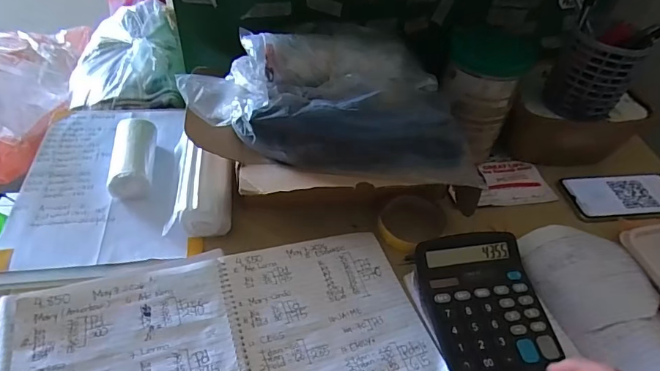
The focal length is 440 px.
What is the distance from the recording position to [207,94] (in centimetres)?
50.0

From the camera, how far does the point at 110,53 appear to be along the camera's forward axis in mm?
766

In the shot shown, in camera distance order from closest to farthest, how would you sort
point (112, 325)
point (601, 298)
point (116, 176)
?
point (112, 325) → point (601, 298) → point (116, 176)

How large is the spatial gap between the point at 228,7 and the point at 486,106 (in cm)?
35.1

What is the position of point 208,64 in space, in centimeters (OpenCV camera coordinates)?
(-16.7, -16.7, 60.2)

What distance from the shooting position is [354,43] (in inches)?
20.49

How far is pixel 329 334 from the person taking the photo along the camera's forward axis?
43.3 centimetres

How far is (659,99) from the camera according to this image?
113.3 cm

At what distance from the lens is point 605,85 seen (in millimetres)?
532

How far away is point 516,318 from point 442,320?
7.4 cm

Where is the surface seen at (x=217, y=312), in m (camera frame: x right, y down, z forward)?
(-0.109, 0.124, 0.422)

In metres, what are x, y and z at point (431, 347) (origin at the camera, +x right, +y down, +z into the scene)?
(0.100, 0.160, 0.430)

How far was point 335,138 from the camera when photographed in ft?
1.552

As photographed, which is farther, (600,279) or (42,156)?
(42,156)

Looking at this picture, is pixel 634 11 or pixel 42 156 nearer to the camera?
pixel 42 156

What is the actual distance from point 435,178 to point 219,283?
24.8 centimetres

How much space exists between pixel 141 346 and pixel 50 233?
0.653ft

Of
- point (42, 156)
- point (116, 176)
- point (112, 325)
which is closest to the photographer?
point (112, 325)

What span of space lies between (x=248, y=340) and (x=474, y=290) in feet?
0.766

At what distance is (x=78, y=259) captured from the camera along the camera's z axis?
0.464 m

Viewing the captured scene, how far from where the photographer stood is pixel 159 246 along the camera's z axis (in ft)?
1.599

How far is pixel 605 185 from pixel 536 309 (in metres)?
0.261
